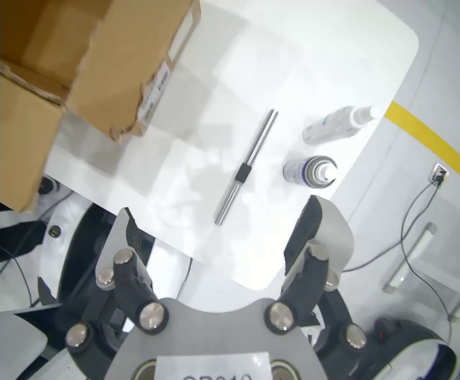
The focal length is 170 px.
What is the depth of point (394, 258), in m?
0.939
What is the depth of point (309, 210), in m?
0.096
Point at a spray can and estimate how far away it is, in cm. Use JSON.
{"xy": [317, 172], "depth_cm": 22.6}
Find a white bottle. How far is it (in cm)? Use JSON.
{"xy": [344, 123], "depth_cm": 20.3}
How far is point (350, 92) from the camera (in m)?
0.300
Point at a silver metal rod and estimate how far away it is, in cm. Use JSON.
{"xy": [270, 118], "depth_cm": 30.7}
